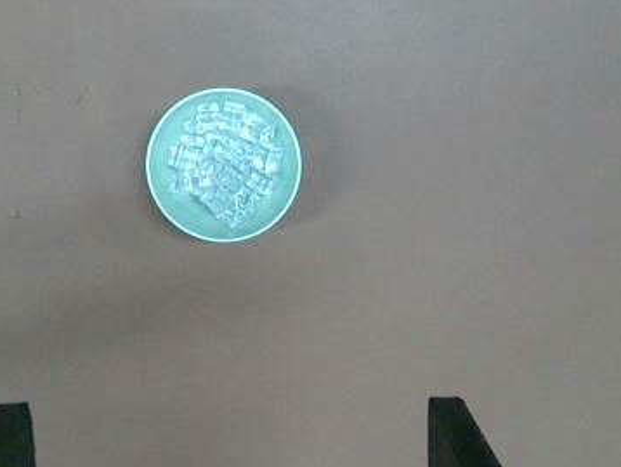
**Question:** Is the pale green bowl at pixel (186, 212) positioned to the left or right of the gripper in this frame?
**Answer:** Left.

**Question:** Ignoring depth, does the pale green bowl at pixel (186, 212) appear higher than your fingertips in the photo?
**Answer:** Yes.

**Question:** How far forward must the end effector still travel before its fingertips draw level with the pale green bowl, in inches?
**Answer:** About 17.2 inches.

